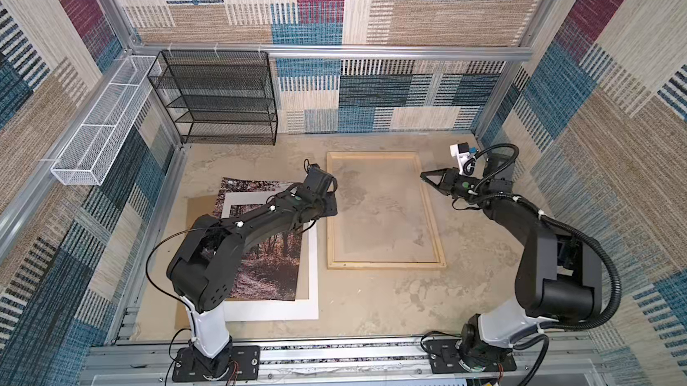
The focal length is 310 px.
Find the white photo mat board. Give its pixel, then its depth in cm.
(305, 306), 83.4 cm
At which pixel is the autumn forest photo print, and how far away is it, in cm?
(275, 276), 88.4 cm
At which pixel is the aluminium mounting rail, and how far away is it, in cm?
(302, 374), 73.9 cm
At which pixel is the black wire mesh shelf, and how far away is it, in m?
(214, 97), 1.127 m
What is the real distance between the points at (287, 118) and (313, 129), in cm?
11.4
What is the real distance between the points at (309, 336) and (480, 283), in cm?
48.9
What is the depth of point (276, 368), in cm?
74.5
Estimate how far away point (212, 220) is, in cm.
51.9
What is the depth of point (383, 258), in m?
0.929
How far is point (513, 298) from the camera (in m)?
0.555
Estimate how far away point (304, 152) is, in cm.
118.6
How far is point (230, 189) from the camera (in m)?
1.071
